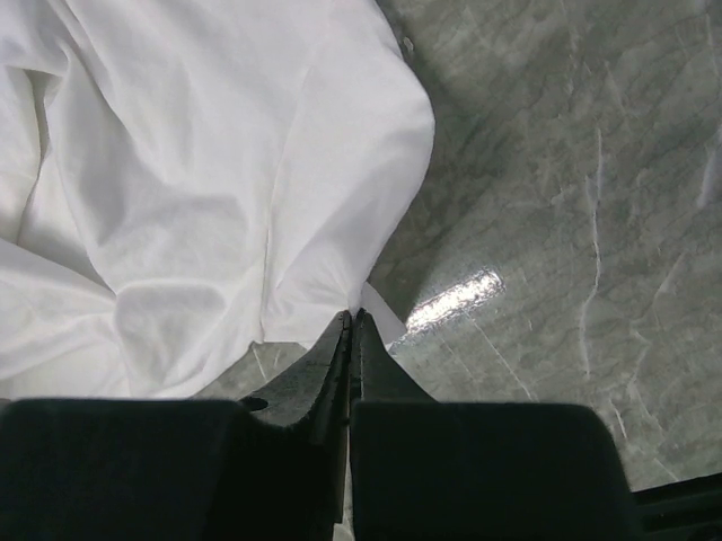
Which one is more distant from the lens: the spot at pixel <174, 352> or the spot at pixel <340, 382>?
the spot at pixel <174, 352>
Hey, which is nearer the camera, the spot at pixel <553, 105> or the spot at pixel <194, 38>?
the spot at pixel <553, 105>
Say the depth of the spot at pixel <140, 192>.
approximately 304 mm
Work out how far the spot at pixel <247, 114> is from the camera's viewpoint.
approximately 261 mm
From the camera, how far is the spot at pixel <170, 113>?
approximately 280 mm
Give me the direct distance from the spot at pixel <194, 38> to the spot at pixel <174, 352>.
approximately 216 mm
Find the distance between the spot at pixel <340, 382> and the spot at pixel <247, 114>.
approximately 214 mm
